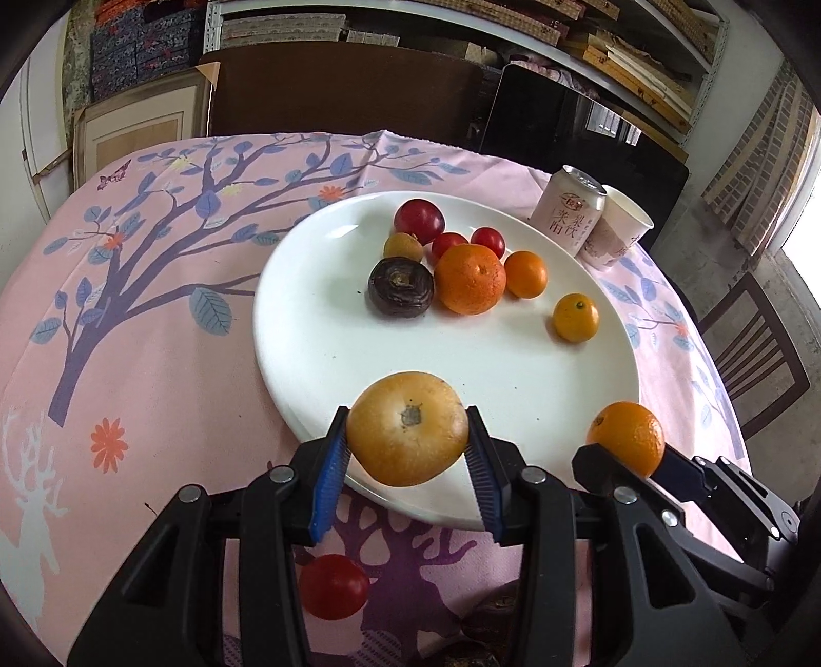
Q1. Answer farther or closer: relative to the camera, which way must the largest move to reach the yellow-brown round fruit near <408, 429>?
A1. closer

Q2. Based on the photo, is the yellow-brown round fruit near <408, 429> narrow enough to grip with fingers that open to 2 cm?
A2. No

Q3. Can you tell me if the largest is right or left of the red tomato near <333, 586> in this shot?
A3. right

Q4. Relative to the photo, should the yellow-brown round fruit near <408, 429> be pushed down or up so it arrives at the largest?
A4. up

